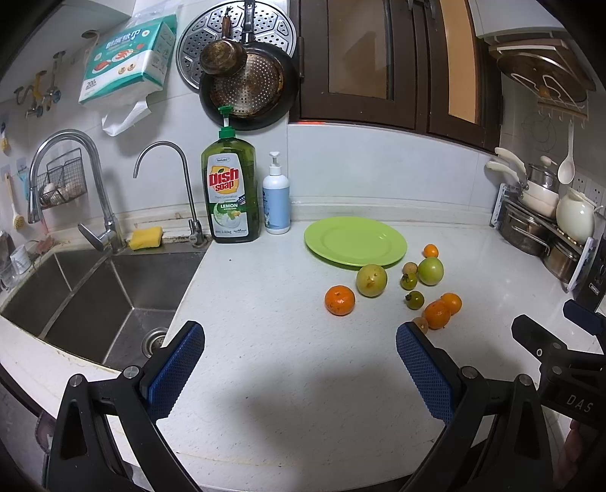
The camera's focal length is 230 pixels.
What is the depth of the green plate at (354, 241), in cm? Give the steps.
Physical size ≈ 21.6 cm
Edge pixels: (304, 233), (406, 249)
Apparent size = √((406 − 304)² + (249 − 233)²) = 103 px
Distance = focal length × physical size ÷ apparent size = 230 × 21.6 ÷ 103 = 48.2 cm
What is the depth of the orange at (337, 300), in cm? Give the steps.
Physical size ≈ 4.2 cm
Edge pixels: (324, 300), (355, 300)
Apparent size = 355 − 324 = 31 px
Distance = focal length × physical size ÷ apparent size = 230 × 4.2 ÷ 31 = 31.2 cm
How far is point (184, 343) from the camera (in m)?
0.09
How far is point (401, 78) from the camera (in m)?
0.46
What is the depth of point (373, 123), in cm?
54.2
